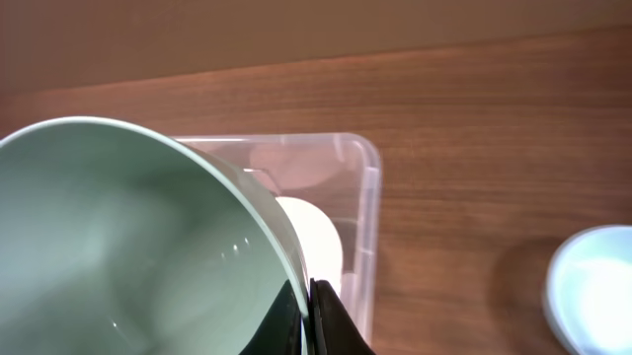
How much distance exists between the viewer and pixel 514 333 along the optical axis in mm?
263

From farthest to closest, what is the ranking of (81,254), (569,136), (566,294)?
(569,136) → (566,294) → (81,254)

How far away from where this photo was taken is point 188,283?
144mm

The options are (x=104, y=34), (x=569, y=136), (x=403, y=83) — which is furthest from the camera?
(x=104, y=34)

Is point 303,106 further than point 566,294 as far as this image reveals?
Yes

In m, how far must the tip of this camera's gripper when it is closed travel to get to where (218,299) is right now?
0.066

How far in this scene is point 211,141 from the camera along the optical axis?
261mm

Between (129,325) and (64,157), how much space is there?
7.8 cm

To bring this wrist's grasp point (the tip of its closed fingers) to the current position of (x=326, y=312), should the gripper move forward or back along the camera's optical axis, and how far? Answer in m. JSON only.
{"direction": "back", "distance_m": 0.024}

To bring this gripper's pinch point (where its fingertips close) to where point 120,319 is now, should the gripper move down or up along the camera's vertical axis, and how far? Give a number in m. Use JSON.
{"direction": "down", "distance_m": 0.028}

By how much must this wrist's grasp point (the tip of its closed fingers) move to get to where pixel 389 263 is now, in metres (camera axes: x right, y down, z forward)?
(0.075, 0.051, 0.219)

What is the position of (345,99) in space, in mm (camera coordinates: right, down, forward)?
(43, -104, 433)

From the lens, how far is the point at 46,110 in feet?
1.900

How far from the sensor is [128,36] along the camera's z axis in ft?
1.579

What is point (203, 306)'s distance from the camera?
0.465 ft

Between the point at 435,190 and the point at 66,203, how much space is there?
31.3 cm

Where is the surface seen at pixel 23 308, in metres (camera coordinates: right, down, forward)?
(-0.111, 0.050, 0.121)

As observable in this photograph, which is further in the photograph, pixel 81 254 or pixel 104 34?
pixel 104 34

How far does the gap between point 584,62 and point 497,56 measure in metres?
0.093

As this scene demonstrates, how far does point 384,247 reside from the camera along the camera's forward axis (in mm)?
323

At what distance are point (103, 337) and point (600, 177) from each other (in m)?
0.415

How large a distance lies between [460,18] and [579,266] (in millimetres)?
313

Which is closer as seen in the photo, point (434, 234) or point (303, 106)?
point (434, 234)

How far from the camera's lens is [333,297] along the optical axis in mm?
78

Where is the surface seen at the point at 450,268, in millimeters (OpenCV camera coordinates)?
(129, 87, 299)

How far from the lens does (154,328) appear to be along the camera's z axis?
14.1 centimetres

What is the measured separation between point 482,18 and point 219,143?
36.8 cm
